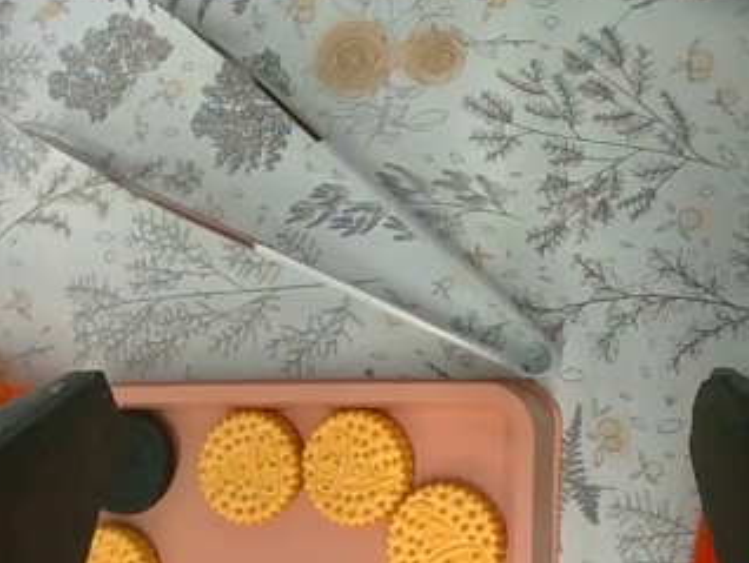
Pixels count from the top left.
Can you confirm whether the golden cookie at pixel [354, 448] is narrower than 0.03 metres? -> No
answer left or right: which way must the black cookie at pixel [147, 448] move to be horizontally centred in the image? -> Right
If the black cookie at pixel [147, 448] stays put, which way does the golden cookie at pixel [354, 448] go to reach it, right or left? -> Left
